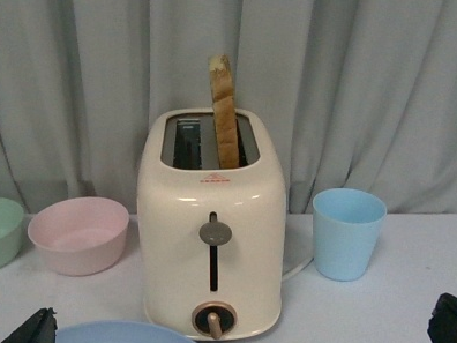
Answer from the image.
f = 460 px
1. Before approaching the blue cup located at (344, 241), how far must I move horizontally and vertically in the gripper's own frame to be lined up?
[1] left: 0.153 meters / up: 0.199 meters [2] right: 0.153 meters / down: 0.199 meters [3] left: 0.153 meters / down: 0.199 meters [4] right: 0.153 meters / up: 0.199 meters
[2]
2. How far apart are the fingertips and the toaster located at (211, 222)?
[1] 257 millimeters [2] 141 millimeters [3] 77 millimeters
[1]
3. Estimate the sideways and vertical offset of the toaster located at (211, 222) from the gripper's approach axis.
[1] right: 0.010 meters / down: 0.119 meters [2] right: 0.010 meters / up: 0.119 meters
[1]
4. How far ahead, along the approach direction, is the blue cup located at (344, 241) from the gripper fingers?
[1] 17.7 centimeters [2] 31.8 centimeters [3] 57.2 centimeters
[2]
